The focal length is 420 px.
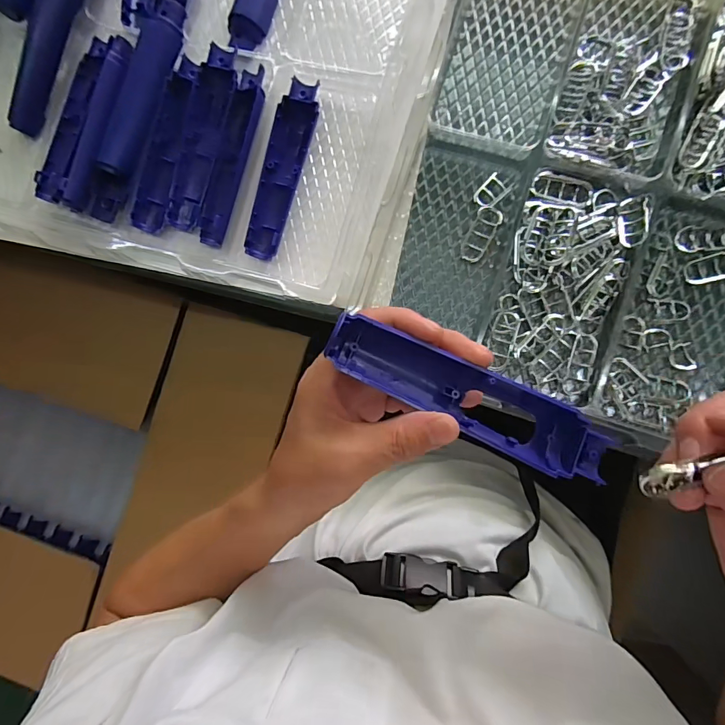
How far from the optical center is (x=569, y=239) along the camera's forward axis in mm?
358

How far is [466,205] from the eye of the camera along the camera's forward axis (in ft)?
1.251

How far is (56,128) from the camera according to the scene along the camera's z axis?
41.7 centimetres

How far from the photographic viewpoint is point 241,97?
0.404m

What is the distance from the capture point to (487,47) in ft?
1.290

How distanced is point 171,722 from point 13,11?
610 millimetres

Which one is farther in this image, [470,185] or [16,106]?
[16,106]

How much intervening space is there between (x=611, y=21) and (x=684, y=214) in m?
0.192

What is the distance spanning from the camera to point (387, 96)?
37.6cm

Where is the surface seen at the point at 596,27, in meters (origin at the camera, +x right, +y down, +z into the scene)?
(0.215, -0.308, 0.384)

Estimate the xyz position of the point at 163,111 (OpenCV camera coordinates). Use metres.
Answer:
(-0.192, -0.243, 0.403)

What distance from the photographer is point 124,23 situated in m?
0.419

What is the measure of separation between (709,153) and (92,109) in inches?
22.18

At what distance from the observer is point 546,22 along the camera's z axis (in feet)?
1.276

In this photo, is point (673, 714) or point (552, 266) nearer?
point (673, 714)

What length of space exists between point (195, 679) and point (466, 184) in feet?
1.397

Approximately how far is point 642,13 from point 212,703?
624 millimetres

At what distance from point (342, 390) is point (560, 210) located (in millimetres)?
265

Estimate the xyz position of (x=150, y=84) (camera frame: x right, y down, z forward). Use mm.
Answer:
(-204, -267, 402)

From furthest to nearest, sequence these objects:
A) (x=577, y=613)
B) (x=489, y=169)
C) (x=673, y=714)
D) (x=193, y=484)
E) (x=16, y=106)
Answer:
(x=193, y=484) > (x=16, y=106) > (x=489, y=169) > (x=577, y=613) > (x=673, y=714)

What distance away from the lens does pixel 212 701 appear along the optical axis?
0.741 ft

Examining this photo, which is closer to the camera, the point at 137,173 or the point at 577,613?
the point at 577,613

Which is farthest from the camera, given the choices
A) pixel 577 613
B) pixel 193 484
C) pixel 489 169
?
pixel 193 484
